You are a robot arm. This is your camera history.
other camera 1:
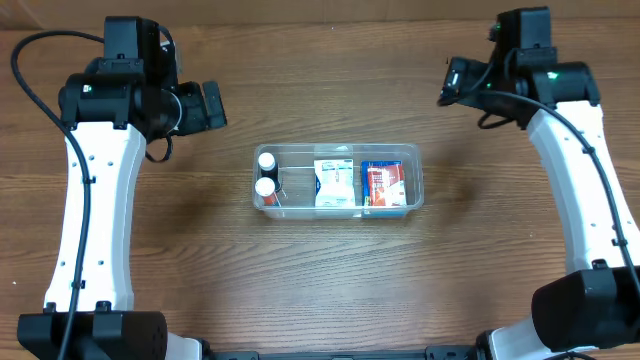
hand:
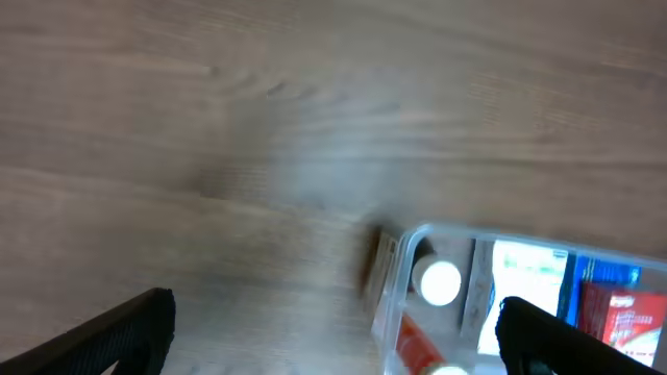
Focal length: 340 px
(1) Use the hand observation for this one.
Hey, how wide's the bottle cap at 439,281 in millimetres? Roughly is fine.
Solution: 35 mm wide.
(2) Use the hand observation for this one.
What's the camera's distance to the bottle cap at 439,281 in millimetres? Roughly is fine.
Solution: I'd estimate 234 mm.
